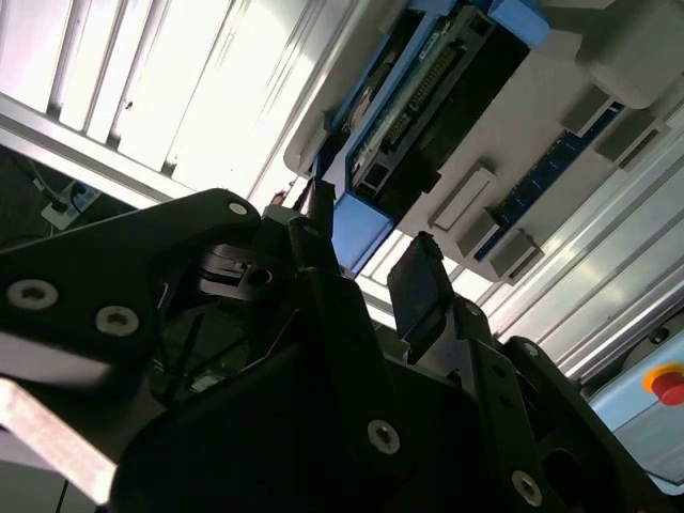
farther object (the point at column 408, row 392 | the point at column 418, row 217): the point at column 418, row 217
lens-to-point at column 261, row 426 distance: 0.068 meters
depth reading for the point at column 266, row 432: 0.067 meters
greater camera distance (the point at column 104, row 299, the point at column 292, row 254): the point at column 292, row 254
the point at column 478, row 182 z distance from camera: 0.298 meters
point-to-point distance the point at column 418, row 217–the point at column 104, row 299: 0.274 meters
